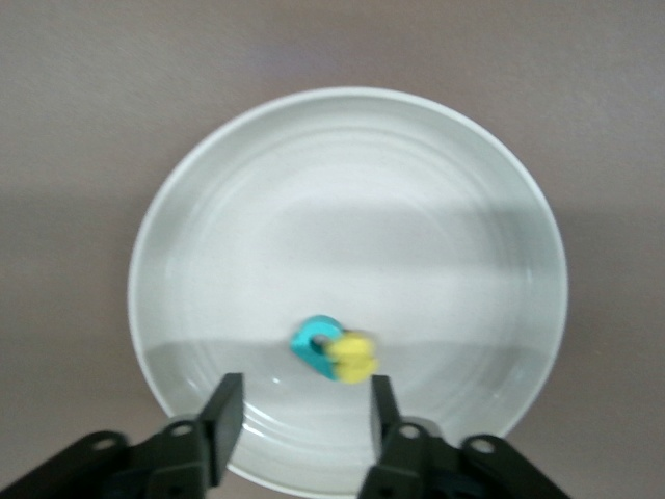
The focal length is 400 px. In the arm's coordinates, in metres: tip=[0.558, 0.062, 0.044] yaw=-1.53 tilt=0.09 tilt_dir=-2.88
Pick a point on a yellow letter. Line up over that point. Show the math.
Yellow letter: pixel (355, 358)
Where the gripper would land: (311, 355)
Offset right in the picture ~ 0.022 m
Offset up in the picture ~ 0.000 m
Picture right, in the arm's axes = (cos(yaw), sin(yaw)) = (cos(-1.53), sin(-1.53)) = (0.041, -0.999)
Picture up, in the arm's axes = (-sin(yaw), cos(yaw)) = (0.999, 0.041)
Move = offset right * picture right + offset up * picture up = 0.022 * (0.041, -0.999) + 0.000 * (0.999, 0.041) = (0.001, -0.022) m
Goal = tip + move = (0.558, 0.062) + (0.001, -0.022) = (0.559, 0.040) m
Distance to move = sqrt(0.001**2 + (-0.022)**2) = 0.022 m
Lined up to begin with (within 0.02 m)? 0.022 >= 0.02, so no
